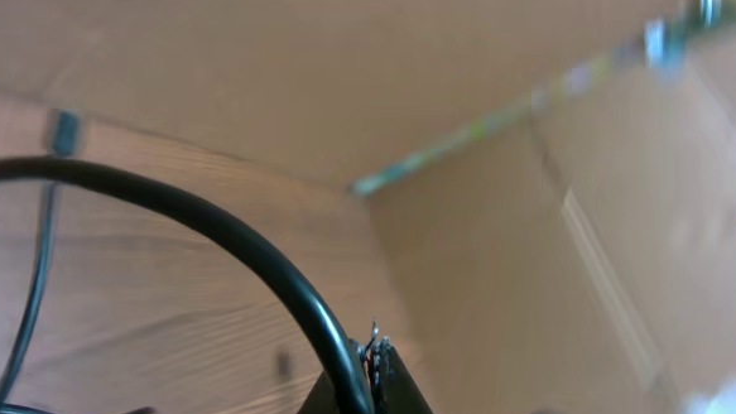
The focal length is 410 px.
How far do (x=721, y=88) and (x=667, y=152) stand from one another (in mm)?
138

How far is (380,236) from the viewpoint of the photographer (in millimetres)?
1047

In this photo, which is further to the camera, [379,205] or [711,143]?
[379,205]

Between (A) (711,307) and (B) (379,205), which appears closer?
(A) (711,307)

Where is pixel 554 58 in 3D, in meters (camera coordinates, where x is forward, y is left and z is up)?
(0.743, -0.339, 0.269)

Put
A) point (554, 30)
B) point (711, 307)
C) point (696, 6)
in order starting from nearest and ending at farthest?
point (554, 30) < point (711, 307) < point (696, 6)

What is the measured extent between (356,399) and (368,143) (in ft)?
2.52

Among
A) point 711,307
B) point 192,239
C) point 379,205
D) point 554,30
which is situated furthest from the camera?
point 379,205

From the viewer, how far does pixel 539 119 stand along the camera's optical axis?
0.89 meters

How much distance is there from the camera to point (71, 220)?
42.2 cm

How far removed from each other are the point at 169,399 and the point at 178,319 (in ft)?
0.29

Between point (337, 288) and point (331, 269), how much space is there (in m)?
0.04

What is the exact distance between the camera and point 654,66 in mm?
793

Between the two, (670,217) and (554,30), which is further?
(670,217)

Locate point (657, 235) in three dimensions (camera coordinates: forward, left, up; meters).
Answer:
(0.763, -0.546, -0.054)

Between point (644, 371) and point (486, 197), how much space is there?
1.473 feet

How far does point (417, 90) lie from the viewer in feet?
2.28

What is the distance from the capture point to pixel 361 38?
21.12 inches

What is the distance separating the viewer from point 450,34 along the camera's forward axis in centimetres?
58.7

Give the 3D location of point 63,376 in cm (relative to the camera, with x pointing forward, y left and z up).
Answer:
(35.6, 26.7, -14.9)

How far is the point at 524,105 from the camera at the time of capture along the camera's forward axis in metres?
0.89

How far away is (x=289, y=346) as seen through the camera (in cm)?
61.1

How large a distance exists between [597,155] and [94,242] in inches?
33.98
